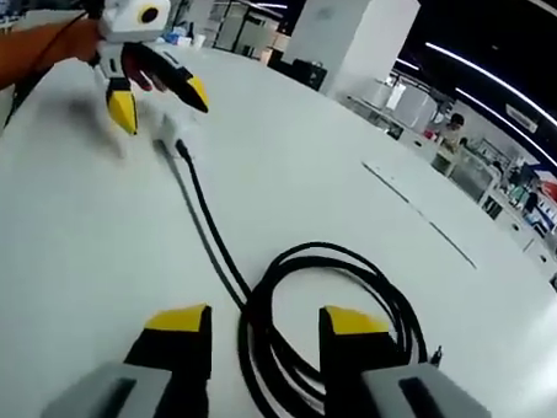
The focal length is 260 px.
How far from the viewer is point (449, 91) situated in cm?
479.7

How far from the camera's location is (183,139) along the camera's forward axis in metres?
0.24

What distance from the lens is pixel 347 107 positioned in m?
2.83

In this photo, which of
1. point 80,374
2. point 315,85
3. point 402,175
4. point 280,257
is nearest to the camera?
point 80,374

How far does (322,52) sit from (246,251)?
10.208 feet

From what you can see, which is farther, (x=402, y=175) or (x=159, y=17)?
(x=402, y=175)

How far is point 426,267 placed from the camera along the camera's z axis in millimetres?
276

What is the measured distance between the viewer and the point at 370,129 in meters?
0.93

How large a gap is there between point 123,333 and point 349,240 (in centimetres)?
21.9

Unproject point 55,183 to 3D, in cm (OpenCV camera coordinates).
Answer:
(-18.2, -1.8, 15.6)

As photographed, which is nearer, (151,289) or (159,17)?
(151,289)

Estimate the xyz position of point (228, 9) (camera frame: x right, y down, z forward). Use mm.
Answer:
(-1201, -5040, 5079)

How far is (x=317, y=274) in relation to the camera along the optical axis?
202 mm

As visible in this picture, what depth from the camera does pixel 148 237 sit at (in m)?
0.16

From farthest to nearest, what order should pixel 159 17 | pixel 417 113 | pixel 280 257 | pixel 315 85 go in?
pixel 315 85 > pixel 417 113 > pixel 159 17 > pixel 280 257

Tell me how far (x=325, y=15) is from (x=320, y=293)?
3389 millimetres

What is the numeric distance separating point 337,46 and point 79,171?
304.4cm

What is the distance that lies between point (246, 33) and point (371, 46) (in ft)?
14.61

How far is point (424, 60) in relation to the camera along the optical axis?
457.0 cm

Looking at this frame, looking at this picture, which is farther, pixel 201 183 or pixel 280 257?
pixel 201 183

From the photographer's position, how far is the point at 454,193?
0.69 m

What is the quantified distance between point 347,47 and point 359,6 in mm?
558

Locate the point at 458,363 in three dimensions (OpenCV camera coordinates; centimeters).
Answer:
(16.7, 14.3, 16.5)
